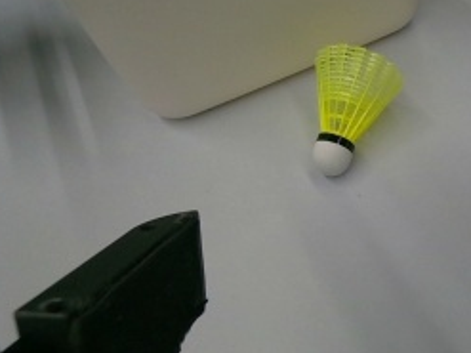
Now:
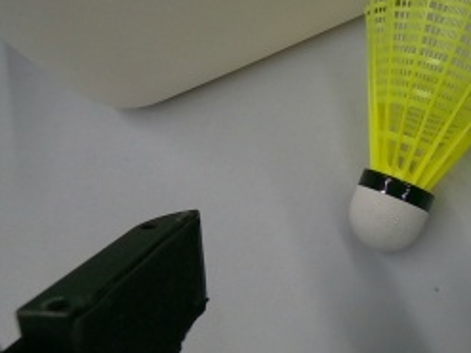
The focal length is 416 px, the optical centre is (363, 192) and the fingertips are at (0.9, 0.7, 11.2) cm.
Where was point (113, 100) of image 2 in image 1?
[165, 109]
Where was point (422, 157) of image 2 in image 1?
[347, 123]
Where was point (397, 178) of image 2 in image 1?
[335, 134]
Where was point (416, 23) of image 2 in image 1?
[339, 62]
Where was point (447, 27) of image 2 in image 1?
[353, 63]
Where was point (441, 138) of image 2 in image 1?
[355, 114]
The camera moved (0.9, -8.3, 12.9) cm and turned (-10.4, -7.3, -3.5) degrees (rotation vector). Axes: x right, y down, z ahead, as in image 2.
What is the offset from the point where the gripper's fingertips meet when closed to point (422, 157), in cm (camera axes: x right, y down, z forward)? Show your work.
Same point in image 1: (347, 123)
Lens distortion: small
Corrected for the turn = (347, 123) rotated by (10.4, 7.3, 3.5) degrees = (408, 42)
Parallax in y = 42 − 157 = -115 px
Pixels from centre = 42 − 192 = -150 px
Depth = (focal length × move down − pixels from centre × move ahead) / parallax = (416 × (-8.3) − (-150) × 12.9) / (-115) = (-3452.8 − (-1935)) / (-115) = -1517.8 / (-115) = 13.2 cm
Right of the camera = (x − centre x) × depth / focal length = (422 − 363) × 13.2 / 416 = 1.9 cm
Down from the camera = (y − centre y) × depth / focal length = (157 − 192) × 13.2 / 416 = -1.1 cm
Offset = (right, down, depth) − fingertips = (1.9, -1.1, 13.2) − (0.9, 0.7, 11.2) = (1.0, -1.8, 2.0) cm
Between the fingers? no
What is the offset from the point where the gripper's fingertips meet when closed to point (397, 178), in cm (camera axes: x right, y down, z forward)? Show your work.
Same point in image 1: (335, 134)
Lens distortion: small
Corrected for the turn = (335, 134) rotated by (10.4, 7.3, 3.5) degrees = (394, 54)
Parallax in y = 54 − 178 = -124 px
Pixels from centre = 54 − 192 = -138 px
Depth = (focal length × move down − pixels from centre × move ahead) / parallax = (416 × (-8.3) − (-138) × 12.9) / (-124) = (-3452.8 − (-1780.2)) / (-124) = -1672.6 / (-124) = 13.5 cm
Right of the camera = (x − centre x) × depth / focal length = (397 − 363) × 13.5 / 416 = 1.1 cm
Down from the camera = (y − centre y) × depth / focal length = (178 − 192) × 13.5 / 416 = -0.5 cm
Offset = (right, down, depth) − fingertips = (1.1, -0.5, 13.5) − (0.9, 0.7, 11.2) = (0.2, -1.2, 2.3) cm
Between the fingers? no
